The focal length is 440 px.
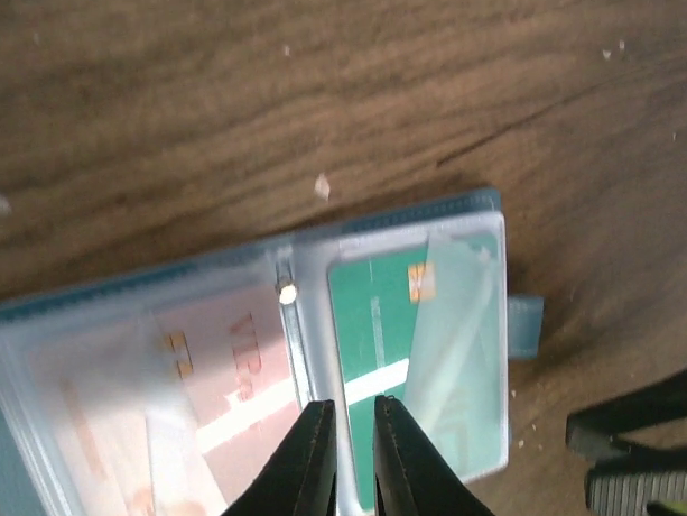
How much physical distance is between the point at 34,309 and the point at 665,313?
255 millimetres

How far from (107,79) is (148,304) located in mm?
51

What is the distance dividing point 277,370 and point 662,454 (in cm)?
11.4

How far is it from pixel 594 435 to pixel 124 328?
156mm

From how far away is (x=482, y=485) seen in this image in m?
0.182

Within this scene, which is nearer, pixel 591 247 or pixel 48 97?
pixel 48 97

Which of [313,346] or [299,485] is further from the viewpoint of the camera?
[313,346]

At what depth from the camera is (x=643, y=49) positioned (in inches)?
6.48

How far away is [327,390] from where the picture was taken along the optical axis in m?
0.123

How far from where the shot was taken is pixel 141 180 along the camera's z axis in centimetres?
10.5

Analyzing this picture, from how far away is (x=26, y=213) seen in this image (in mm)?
97

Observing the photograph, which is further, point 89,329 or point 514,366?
point 514,366

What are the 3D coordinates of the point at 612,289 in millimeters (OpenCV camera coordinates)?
(119, 14, 189)

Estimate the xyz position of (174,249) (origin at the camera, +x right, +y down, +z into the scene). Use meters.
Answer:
(-0.043, -0.002, 0.111)

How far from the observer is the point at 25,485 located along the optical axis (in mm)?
99

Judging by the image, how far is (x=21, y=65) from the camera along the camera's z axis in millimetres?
92

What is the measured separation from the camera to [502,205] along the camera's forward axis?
15.3 cm

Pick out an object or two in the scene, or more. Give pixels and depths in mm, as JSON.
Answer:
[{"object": "white-pink card", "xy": [231, 362], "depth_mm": 109}, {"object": "green card", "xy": [373, 320], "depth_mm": 125}]
